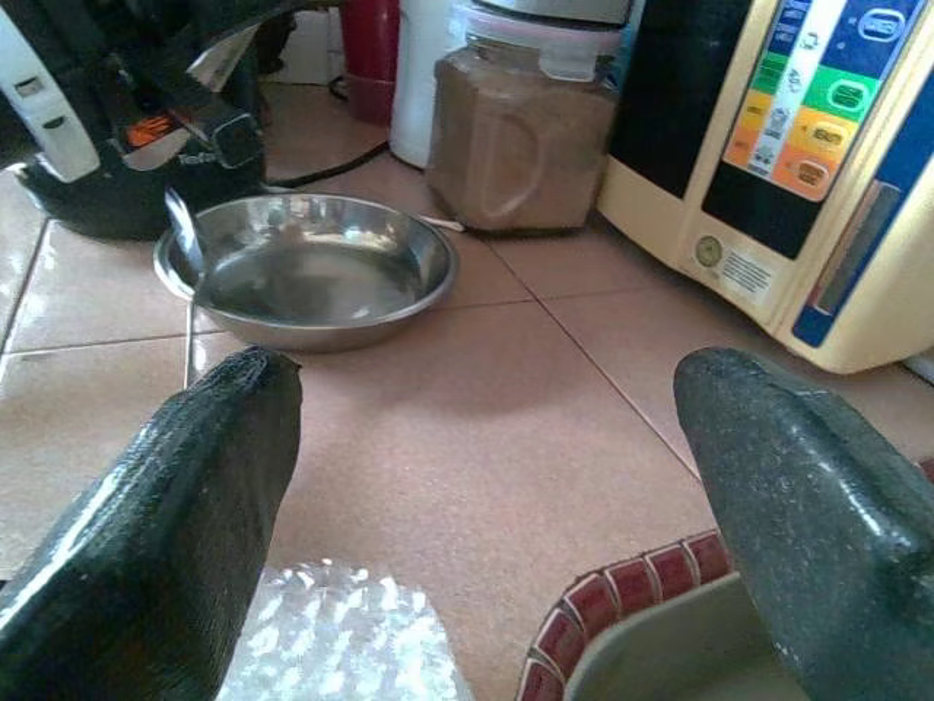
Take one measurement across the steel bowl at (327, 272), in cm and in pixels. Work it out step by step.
True span ≈ 13.9 cm
Edges: (206, 268), (454, 277)
Apparent span = √((454 - 206)² + (277 - 268)²) = 248 px
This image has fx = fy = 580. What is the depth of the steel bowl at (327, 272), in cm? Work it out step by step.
Distance from the camera = focal length · true span / apparent span = 580 · 13.9 / 248 = 32.5 cm
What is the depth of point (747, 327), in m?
0.38
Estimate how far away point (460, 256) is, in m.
0.41
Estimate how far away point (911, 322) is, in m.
0.30
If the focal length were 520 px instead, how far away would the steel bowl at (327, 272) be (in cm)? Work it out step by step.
Distance from the camera = focal length · true span / apparent span = 520 · 13.9 / 248 = 29.1 cm
